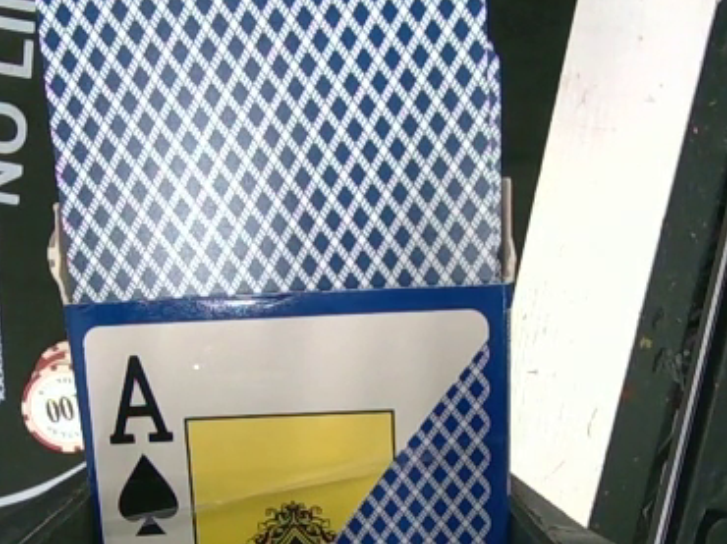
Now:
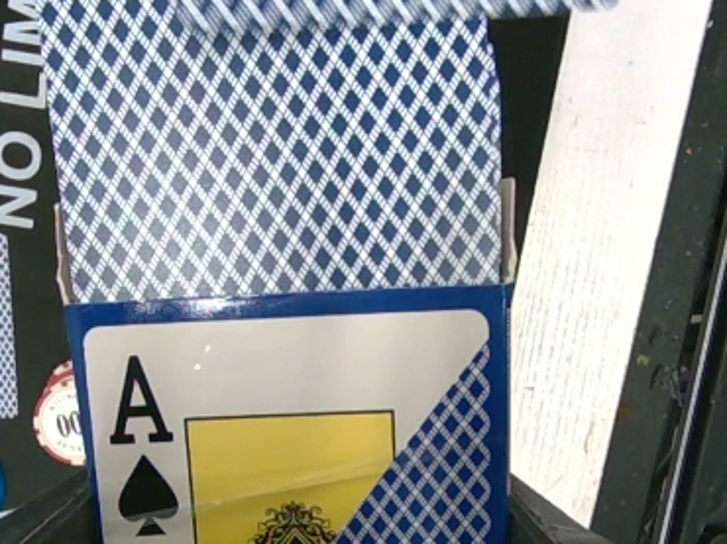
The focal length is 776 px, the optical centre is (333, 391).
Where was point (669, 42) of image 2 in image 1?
[679, 16]
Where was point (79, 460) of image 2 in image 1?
[70, 447]
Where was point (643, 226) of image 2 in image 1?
[650, 207]
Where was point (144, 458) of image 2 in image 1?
moved
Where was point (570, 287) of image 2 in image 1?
[575, 269]
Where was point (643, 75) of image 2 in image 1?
[652, 51]
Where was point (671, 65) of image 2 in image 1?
[680, 41]
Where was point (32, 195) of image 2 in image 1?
[18, 169]
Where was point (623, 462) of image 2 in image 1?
[626, 446]
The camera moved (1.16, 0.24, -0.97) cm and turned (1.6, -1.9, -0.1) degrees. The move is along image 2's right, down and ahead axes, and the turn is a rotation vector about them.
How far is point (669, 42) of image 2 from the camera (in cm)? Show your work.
Same point in image 1: (679, 16)
Lens distortion: small
With the camera's turn undone = (679, 16) rotated by (-1.6, 1.9, 0.1) degrees = (706, 37)
Shift in x = 706 − 669 = 37 px
Pixels from centre = 706 − 333 = 373 px
Depth = (focal length × move right − pixels from centre × move ahead) / shift = (776 × 1.16 − 373 × (-0.97)) / 37 = (900.16 − (-361.81)) / 37 = 1261.97 / 37 = 34.1 cm
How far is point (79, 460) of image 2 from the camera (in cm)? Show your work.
Same point in image 1: (70, 447)
Lens distortion: small
With the camera's turn undone = (70, 447) rotated by (-1.6, 1.9, 0.1) degrees = (98, 468)
Shift in x = 98 − 79 = 19 px
Pixels from centre = 98 − 333 = -235 px
Depth = (focal length × move right − pixels from centre × move ahead) / shift = (776 × 1.16 − (-235) × (-0.97)) / 19 = (900.16 − 227.95) / 19 = 672.21 / 19 = 35.4 cm
